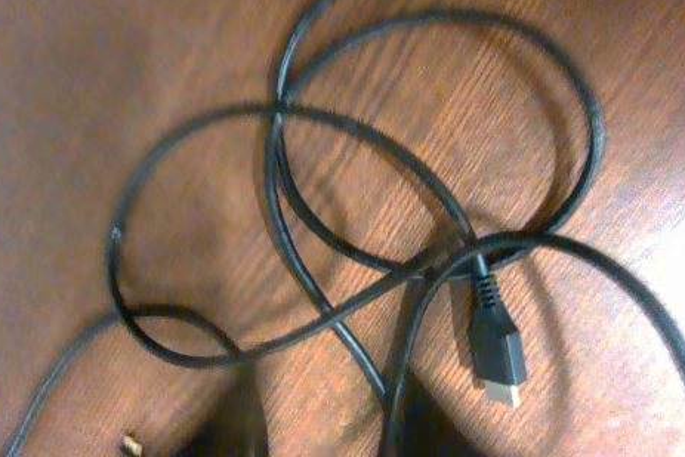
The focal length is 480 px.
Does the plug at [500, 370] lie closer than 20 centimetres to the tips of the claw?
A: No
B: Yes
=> B
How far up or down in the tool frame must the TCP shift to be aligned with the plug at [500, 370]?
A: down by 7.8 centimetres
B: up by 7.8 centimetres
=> A
